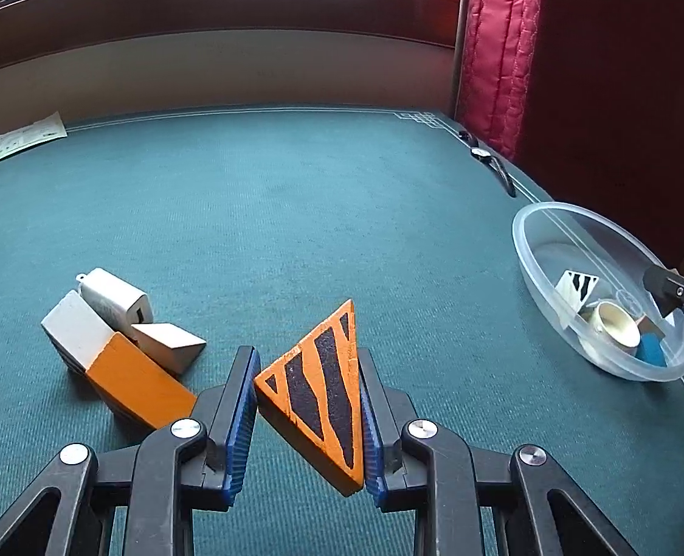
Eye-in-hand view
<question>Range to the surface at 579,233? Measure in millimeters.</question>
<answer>383 mm</answer>
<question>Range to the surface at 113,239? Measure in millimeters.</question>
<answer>264 mm</answer>
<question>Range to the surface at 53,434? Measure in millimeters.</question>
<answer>144 mm</answer>
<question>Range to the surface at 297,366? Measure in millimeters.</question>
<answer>101 mm</answer>
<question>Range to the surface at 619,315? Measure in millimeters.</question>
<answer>255 mm</answer>
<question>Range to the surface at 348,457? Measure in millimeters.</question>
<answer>89 mm</answer>
